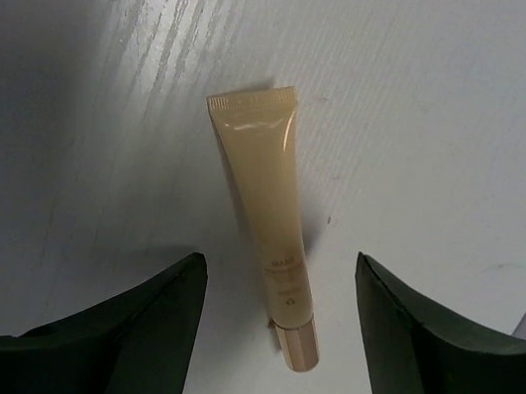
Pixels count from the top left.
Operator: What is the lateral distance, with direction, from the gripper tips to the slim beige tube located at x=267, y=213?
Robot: 0.4 cm to the left
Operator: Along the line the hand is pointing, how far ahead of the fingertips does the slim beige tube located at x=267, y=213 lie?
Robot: 0.9 cm
